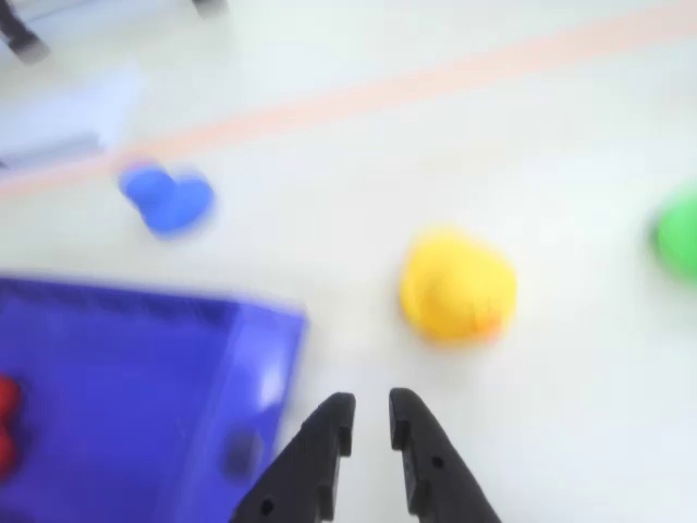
Question: Can you tell how far the spot at pixel 694,326 is from the camera?
Answer: Approximately 17.4cm

